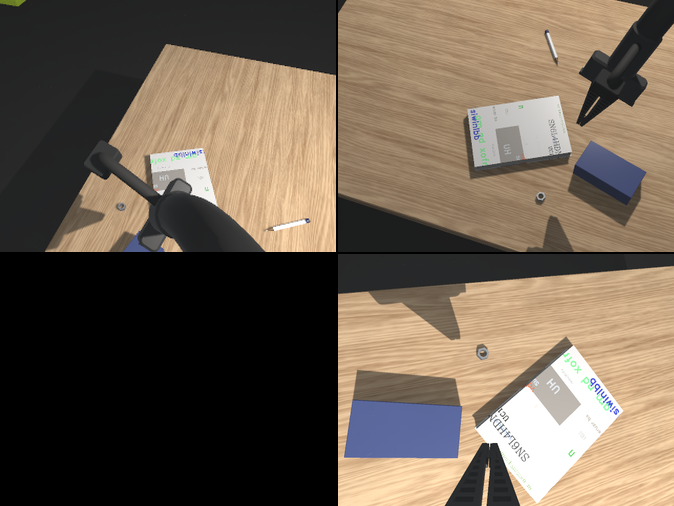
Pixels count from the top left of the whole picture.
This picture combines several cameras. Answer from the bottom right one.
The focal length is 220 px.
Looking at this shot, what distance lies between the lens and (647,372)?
16.00 inches

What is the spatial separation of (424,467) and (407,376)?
126mm

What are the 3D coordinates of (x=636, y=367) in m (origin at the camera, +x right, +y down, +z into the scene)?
(0.239, -0.024, 0.402)

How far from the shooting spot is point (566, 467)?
1.063ft

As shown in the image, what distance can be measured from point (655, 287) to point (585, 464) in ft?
1.215

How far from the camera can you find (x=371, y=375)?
0.294 meters

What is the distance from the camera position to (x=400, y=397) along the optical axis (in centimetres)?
29.9

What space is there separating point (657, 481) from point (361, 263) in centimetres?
127.6

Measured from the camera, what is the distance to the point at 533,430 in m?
0.318

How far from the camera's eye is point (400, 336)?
0.308 metres

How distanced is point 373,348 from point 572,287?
0.334 meters

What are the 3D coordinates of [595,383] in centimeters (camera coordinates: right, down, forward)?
(14.4, 0.5, 35.2)

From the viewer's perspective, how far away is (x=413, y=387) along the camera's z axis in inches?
12.00

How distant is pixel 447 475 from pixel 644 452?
33.4 cm

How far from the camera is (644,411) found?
0.396 m

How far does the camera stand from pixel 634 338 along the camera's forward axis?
16.05 inches

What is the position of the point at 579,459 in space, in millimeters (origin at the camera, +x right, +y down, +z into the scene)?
(119, 129, 354)
